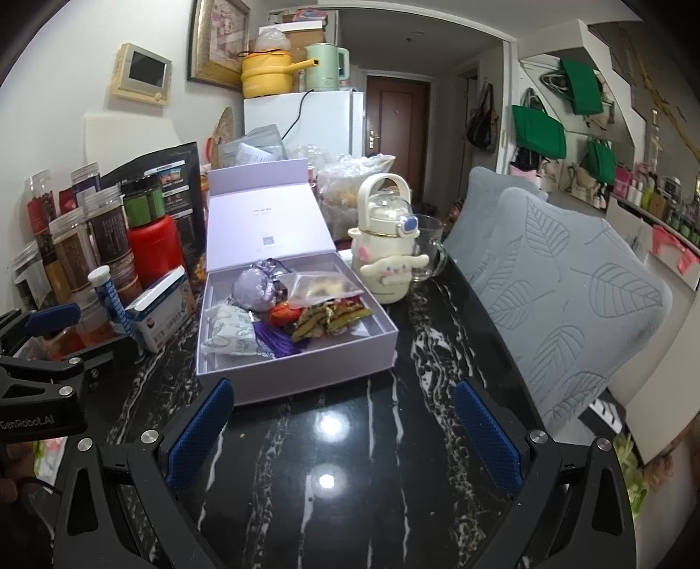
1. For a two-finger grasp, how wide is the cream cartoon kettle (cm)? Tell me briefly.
It's about 9.8 centimetres across.
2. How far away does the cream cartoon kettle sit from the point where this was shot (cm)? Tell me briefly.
35.7 centimetres, roughly.
